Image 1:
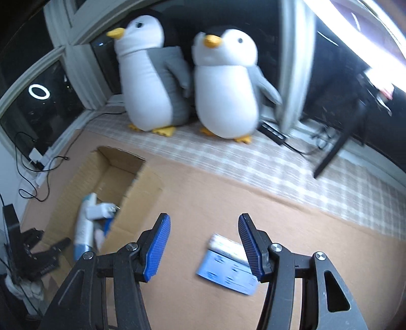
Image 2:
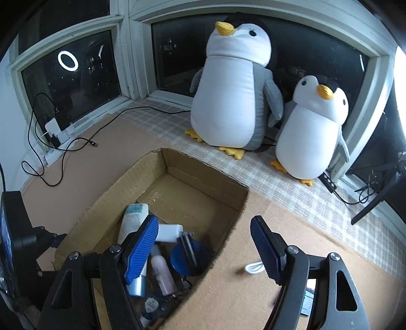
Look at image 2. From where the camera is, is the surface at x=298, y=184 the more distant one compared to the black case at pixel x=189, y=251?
yes
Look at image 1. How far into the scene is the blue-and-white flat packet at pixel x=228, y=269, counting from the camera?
About 0.172 m from the camera.
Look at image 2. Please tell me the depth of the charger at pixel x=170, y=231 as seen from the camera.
0.181 m or so.
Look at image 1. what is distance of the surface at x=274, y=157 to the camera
0.265 m.
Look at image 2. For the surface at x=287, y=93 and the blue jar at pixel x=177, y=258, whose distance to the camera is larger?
Farther: the surface at x=287, y=93
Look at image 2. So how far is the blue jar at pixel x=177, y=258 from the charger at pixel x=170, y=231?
0.037 m
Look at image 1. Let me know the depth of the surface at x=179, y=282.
Close to 0.175 m.
